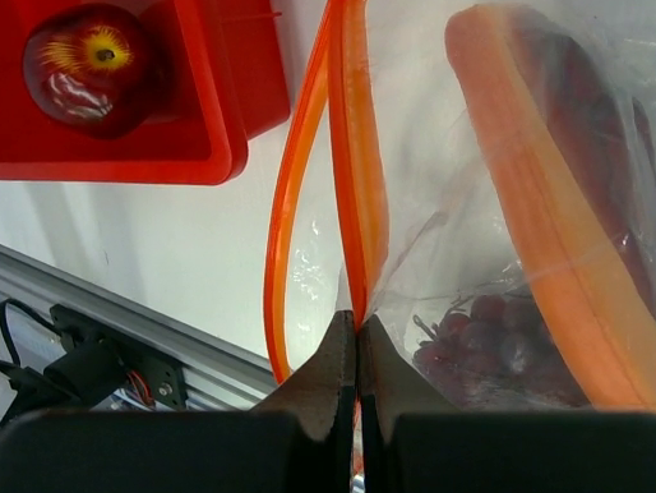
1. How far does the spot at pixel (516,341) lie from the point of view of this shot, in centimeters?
Along the camera's viewing axis, the spot at pixel (516,341) is 28 centimeters out.
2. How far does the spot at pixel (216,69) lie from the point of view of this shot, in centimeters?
Along the camera's viewing axis, the spot at pixel (216,69) is 23 centimeters out.
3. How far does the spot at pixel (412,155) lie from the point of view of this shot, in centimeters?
Along the camera's viewing axis, the spot at pixel (412,155) is 27 centimeters out.
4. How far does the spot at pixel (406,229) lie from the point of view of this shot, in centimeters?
Along the camera's viewing axis, the spot at pixel (406,229) is 30 centimeters out.
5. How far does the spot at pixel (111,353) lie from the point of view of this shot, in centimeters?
Along the camera's viewing axis, the spot at pixel (111,353) is 54 centimeters out.
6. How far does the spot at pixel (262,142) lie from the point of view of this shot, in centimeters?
Along the camera's viewing axis, the spot at pixel (262,142) is 33 centimeters out.
